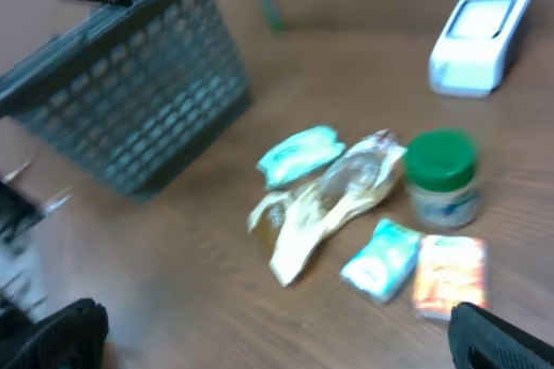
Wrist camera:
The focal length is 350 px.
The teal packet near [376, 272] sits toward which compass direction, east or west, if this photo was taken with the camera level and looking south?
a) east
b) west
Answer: b)
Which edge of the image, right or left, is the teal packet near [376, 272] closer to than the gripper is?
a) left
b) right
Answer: b)
